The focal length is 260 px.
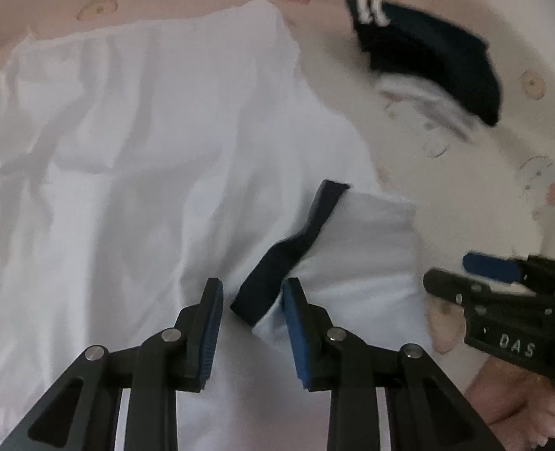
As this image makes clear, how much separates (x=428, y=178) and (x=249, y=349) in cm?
24.4

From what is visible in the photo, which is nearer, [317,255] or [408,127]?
[317,255]

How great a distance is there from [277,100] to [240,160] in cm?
8.5

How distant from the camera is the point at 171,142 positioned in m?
0.171

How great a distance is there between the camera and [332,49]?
0.999 ft

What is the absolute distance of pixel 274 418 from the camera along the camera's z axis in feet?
0.386

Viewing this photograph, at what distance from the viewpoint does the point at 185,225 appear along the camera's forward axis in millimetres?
149

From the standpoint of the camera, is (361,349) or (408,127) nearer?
(361,349)

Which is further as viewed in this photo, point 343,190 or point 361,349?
point 343,190

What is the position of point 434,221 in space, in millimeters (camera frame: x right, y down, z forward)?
(154, -4, 220)

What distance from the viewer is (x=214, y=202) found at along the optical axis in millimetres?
155

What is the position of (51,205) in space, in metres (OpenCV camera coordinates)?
(-0.154, -0.013, 0.127)

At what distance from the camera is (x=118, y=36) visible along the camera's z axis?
0.681 ft

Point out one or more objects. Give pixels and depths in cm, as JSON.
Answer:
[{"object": "white smooth-fabric shirt", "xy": [122, 176], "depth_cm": 14.8}]

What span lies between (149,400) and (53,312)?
115 mm

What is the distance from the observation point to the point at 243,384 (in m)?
0.121

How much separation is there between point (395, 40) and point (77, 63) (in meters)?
0.392

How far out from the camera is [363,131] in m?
0.238
